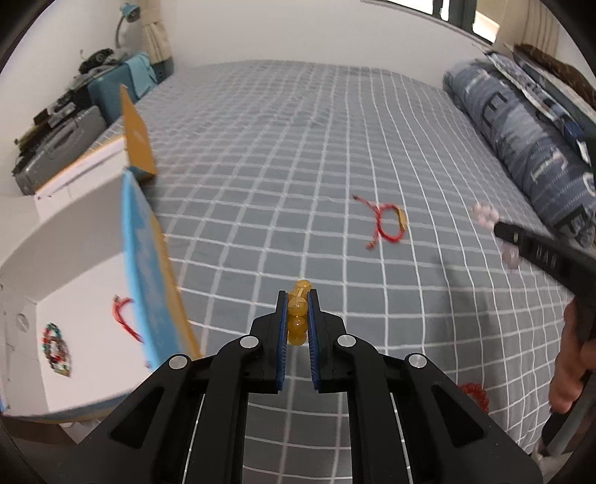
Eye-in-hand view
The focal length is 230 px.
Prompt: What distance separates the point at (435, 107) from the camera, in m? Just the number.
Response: 0.663

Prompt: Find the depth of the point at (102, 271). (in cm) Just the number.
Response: 25.1

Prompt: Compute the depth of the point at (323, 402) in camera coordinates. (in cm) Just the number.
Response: 18.5

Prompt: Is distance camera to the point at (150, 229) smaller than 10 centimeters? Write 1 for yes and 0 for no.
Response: 0

